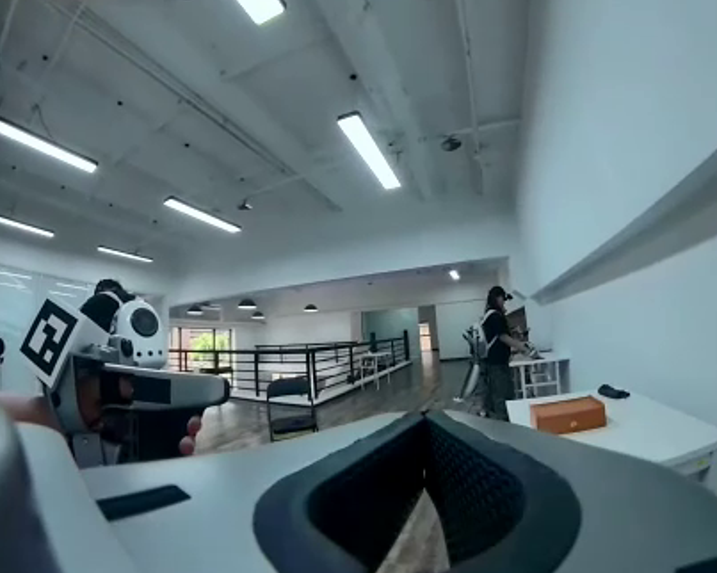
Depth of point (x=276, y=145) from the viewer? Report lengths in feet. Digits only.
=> 10.2
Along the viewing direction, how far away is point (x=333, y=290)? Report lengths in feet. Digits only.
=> 17.9
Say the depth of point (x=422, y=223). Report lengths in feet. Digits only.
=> 13.1
